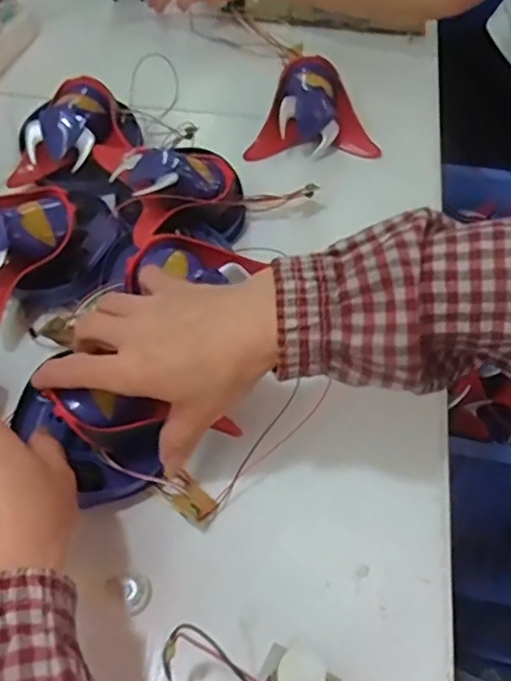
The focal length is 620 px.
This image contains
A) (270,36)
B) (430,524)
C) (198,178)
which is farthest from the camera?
(270,36)

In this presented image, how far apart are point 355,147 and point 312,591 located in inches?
16.43

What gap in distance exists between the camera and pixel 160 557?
38.6cm

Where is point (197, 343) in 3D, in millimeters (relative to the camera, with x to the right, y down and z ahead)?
(-30, 2, 323)

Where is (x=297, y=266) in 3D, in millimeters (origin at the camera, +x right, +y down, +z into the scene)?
(22, -38, 319)

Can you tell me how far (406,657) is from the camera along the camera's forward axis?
351 mm

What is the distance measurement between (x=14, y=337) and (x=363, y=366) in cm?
30.1

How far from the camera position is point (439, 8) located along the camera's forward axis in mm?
667

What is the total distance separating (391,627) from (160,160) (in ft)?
1.225

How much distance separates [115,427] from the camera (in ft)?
1.229

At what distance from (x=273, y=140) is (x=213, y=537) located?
0.372 m

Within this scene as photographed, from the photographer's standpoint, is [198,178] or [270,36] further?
[270,36]

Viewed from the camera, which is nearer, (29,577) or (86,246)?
(29,577)

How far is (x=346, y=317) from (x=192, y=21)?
590 mm

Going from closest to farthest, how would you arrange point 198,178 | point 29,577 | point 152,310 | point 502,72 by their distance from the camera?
point 29,577 < point 152,310 < point 198,178 < point 502,72

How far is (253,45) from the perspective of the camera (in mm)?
716

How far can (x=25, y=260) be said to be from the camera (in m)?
0.470

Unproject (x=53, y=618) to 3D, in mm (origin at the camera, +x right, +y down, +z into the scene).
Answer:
(-85, 117, 260)

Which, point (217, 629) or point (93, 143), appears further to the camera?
point (93, 143)

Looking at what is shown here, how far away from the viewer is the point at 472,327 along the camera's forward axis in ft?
0.992

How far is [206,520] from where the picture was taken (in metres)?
0.399

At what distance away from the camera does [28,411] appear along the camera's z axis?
0.403m

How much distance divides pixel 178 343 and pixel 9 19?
1.874ft
